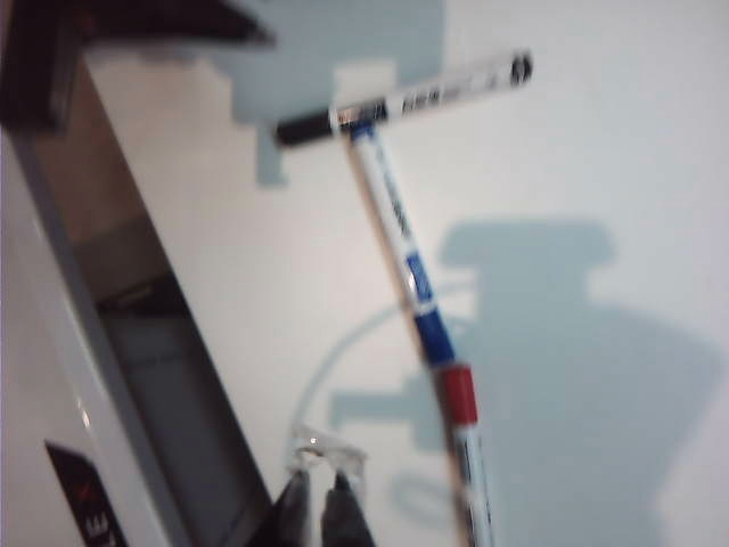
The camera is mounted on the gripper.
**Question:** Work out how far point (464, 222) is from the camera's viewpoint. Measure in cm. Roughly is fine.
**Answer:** 30

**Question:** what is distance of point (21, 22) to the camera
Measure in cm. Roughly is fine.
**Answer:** 15

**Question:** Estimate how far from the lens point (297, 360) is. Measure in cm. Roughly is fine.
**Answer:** 31

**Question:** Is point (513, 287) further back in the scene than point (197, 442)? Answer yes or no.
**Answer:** No.

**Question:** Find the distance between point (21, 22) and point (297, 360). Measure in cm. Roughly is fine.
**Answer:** 21

